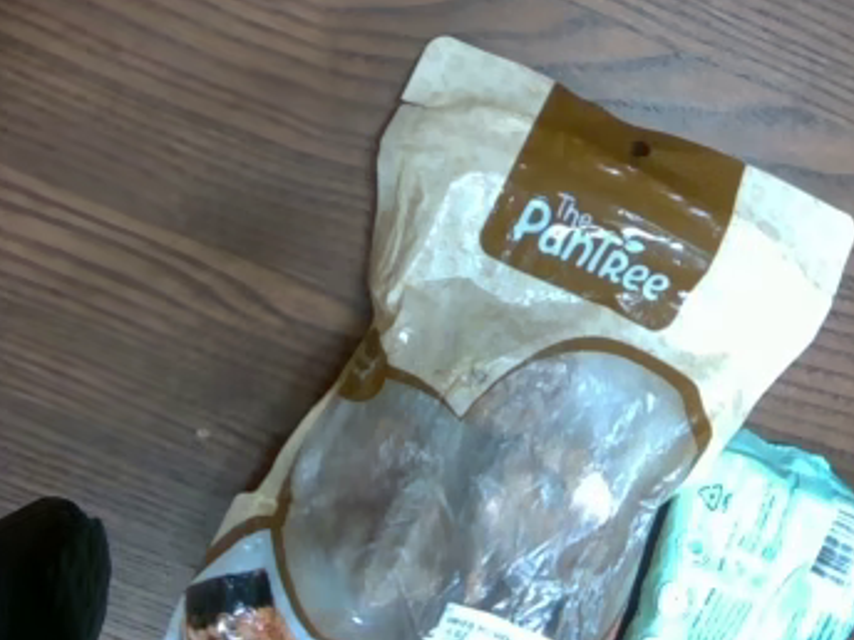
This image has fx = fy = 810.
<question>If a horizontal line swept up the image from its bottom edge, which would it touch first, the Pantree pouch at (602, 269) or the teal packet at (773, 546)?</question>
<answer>the teal packet</answer>
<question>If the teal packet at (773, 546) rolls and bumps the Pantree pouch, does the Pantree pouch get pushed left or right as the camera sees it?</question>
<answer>left</answer>
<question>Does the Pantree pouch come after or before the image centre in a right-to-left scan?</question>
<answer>before</answer>
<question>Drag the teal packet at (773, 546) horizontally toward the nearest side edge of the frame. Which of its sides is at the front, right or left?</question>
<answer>right</answer>
